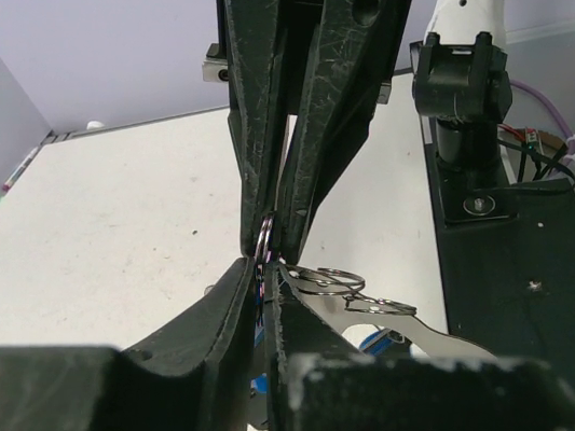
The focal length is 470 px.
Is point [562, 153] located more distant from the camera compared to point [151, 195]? no
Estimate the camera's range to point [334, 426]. approximately 3.0 cm
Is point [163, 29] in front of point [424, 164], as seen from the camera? no
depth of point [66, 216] approximately 70.5 cm
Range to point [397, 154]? approximately 59.4 cm
